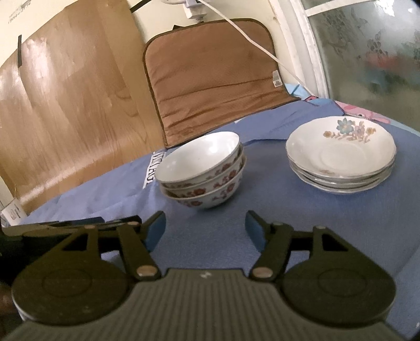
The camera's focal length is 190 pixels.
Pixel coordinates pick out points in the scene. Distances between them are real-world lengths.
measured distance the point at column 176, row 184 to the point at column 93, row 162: 47 centimetres
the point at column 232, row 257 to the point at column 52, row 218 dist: 41 centimetres
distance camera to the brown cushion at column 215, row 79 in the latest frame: 47 centimetres
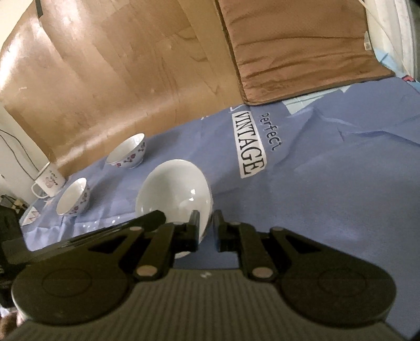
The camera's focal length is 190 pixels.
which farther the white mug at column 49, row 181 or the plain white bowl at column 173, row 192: the white mug
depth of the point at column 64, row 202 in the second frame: 31 centimetres
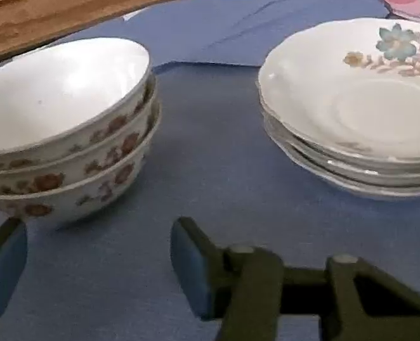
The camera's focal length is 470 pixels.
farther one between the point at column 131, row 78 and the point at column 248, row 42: the point at column 248, row 42
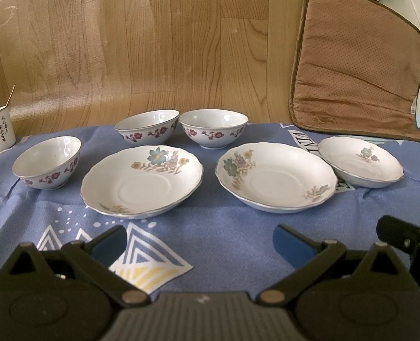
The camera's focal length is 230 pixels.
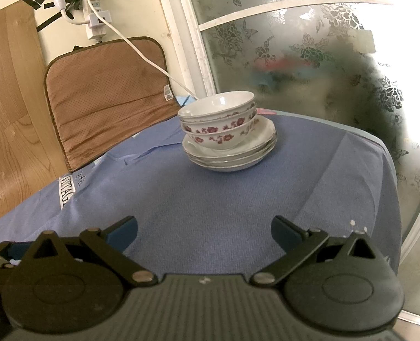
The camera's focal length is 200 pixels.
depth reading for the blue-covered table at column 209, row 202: 20 centimetres
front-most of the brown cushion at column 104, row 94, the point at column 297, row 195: the point at column 297, row 195
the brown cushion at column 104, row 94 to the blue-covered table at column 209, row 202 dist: 45 centimetres
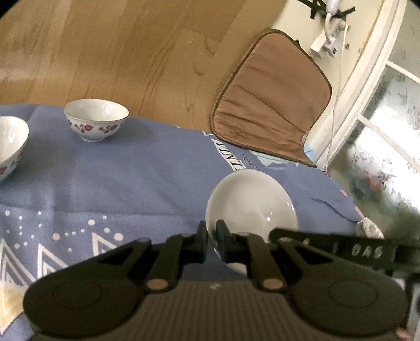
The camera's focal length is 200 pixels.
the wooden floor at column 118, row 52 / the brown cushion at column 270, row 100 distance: 36 centimetres
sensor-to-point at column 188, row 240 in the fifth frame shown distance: 16 centimetres
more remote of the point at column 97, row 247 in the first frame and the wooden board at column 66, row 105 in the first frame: the wooden board at column 66, row 105 in the first frame
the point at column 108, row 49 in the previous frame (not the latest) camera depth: 42 centimetres
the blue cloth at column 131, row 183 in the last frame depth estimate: 18 centimetres
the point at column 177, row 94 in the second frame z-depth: 42 centimetres
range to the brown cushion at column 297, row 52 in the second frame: 32 centimetres
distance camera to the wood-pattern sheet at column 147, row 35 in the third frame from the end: 36 centimetres
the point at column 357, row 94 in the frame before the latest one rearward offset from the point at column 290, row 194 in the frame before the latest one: 15 centimetres
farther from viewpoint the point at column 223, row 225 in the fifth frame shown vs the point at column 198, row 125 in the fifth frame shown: the point at column 198, row 125 in the fifth frame shown
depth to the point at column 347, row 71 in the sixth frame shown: 49 centimetres
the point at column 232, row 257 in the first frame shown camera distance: 13 centimetres
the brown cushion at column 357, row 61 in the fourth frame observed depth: 35 centimetres
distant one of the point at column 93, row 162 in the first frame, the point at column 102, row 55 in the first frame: the point at column 93, row 162 in the first frame
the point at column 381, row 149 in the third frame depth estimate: 18 centimetres
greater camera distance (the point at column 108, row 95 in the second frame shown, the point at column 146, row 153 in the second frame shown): the point at column 108, row 95 in the second frame shown
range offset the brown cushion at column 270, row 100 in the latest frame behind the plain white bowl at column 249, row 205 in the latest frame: 27 centimetres
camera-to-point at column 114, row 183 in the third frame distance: 16 centimetres
